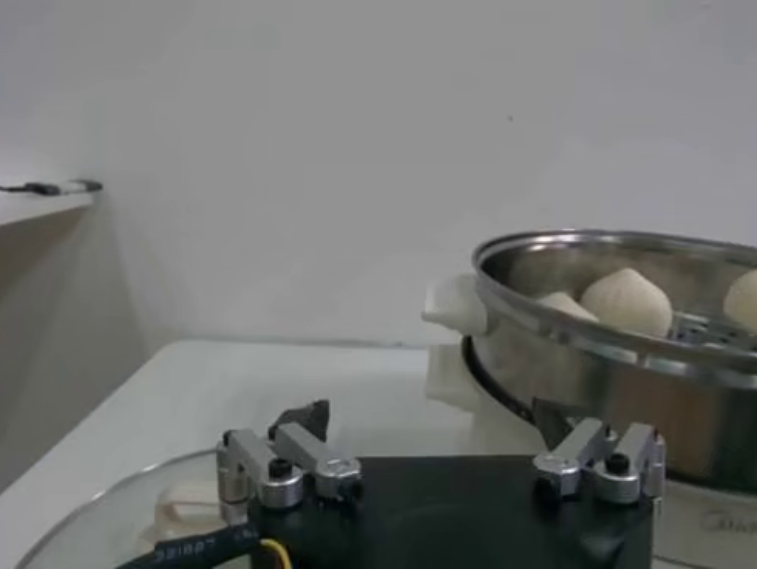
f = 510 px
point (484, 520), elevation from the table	9 inches.
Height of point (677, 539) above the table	4 inches.
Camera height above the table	12 inches.
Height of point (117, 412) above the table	0 inches.
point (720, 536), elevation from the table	5 inches.
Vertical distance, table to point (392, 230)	7 inches.
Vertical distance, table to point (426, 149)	11 inches.
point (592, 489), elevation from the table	9 inches.
